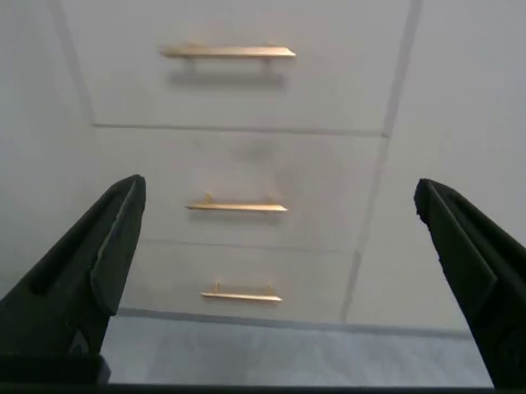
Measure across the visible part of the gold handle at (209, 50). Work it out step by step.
Real span ≈ 15.3 cm
Opposite edges: (161, 50), (293, 52)
Apparent span = √((293 − 161)² + (52 − 50)²) = 132 px
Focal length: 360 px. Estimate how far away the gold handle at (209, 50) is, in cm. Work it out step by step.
Distance = focal length × real span ÷ apparent span = 360 × 15.3 ÷ 132 = 41.7 cm
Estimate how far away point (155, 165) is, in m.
0.53
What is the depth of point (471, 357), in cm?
70.8
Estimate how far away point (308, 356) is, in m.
0.72
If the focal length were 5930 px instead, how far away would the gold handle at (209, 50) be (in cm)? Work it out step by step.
Distance = focal length × real span ÷ apparent span = 5930 × 15.3 ÷ 132 = 687.3 cm
